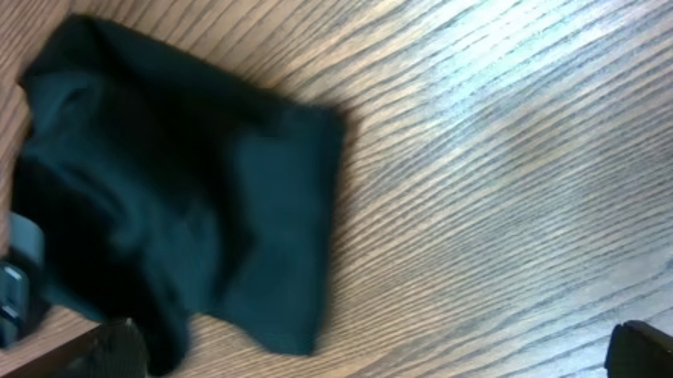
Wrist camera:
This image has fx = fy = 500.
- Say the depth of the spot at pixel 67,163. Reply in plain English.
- Looking through the camera, the spot at pixel 67,163 is about 10.8 in away.
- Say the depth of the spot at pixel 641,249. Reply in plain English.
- Looking through the camera, the spot at pixel 641,249 is about 8.0 in away.
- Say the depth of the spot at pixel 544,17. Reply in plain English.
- Looking through the camera, the spot at pixel 544,17 is about 7.7 in away.
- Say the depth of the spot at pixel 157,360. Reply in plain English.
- Looking through the camera, the spot at pixel 157,360 is about 14.1 in away.
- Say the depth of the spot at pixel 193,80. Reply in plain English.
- Looking through the camera, the spot at pixel 193,80 is about 11.1 in away.
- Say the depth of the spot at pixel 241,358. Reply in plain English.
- Looking through the camera, the spot at pixel 241,358 is about 13.3 in away.
